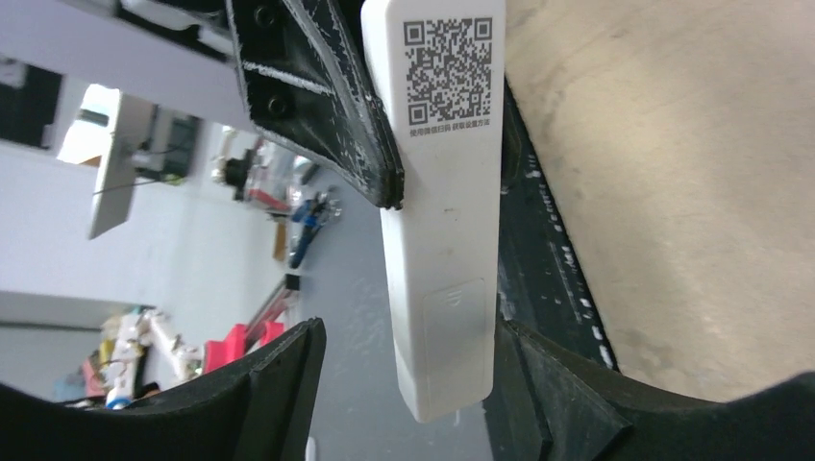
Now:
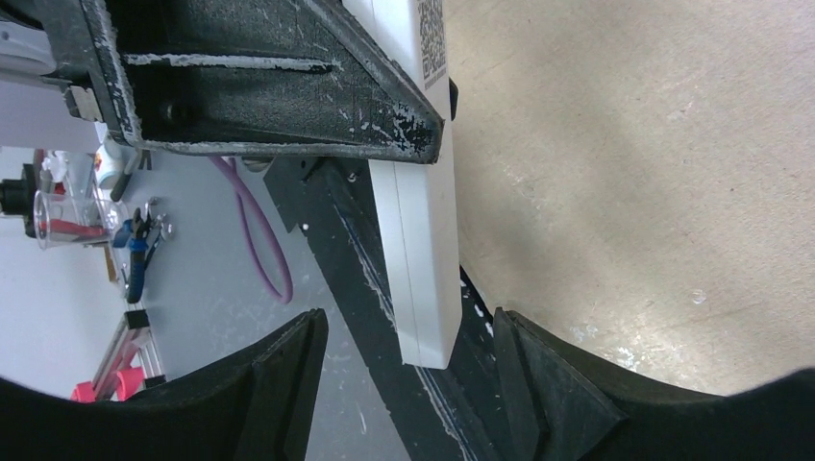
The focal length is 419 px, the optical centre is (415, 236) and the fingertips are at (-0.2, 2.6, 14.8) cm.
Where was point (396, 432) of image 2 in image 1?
[486, 432]
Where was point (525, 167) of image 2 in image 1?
[677, 202]
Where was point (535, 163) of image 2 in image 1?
[690, 199]
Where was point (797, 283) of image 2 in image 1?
out of view
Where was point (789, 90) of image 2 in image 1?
out of view
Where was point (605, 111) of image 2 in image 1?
[782, 156]
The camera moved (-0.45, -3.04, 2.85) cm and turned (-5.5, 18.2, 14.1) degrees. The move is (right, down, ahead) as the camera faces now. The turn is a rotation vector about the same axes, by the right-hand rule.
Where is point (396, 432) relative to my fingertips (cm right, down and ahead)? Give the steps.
Same point in image 1: (486, 432)
Lens distortion: small
Without the rotation = (486, 432) rotated by (5.5, -18.2, -14.1) degrees = (391, 376)
Disparity in y = 376 − 432 = -56 px
Pixels from centre = 376 − 236 = 140 px
Depth = (focal length × move down − pixels from centre × move ahead) / disparity = (419 × (-3.04) − 140 × 2.85) / (-56) = (-1273.76 − 399) / (-56) = -1672.76 / (-56) = 29.9 cm
Right of the camera ≈ -1.3 cm
Down from the camera ≈ 14.1 cm
Offset = (right, down, depth) − fingertips = (-1.3, 14.1, 29.9) − (-0.2, 2.6, 14.8) = (-1.1, 11.5, 15.1) cm
Between the fingers? no
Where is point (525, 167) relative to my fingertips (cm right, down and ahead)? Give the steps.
Same point in image 1: (677, 202)
Lens distortion: small
Without the rotation = (677, 202) rotated by (5.5, -18.2, -14.1) degrees = (504, 127)
Disparity in y = 127 − 167 = -40 px
Pixels from centre = 127 − 236 = -109 px
Depth = (focal length × move down − pixels from centre × move ahead) / disparity = (419 × (-3.04) − (-109) × 2.85) / (-40) = (-1273.76 − (-310.65)) / (-40) = -963.11 / (-40) = 24.1 cm
Right of the camera = (x − centre x) × depth / focal length = (525 − 415) × 24.1 / 419 = 6.3 cm
Down from the camera = (y − centre y) × depth / focal length = (167 − 236) × 24.1 / 419 = -4.0 cm
Offset = (right, down, depth) − fingertips = (6.3, -4.0, 24.1) − (-0.2, 2.6, 14.8) = (6.5, -6.6, 9.3) cm
Between the fingers? no
